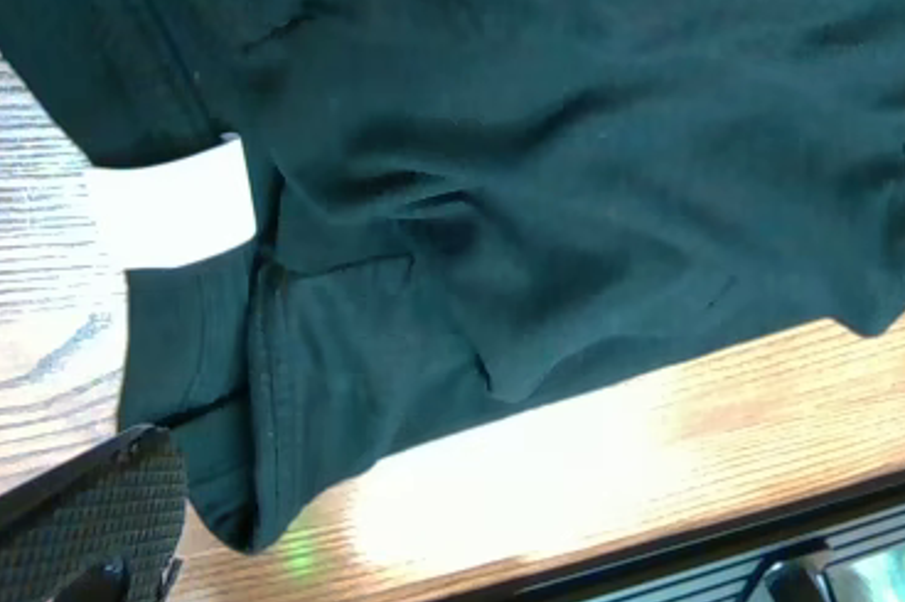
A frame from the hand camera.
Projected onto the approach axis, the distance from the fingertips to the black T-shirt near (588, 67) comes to 132 millimetres.
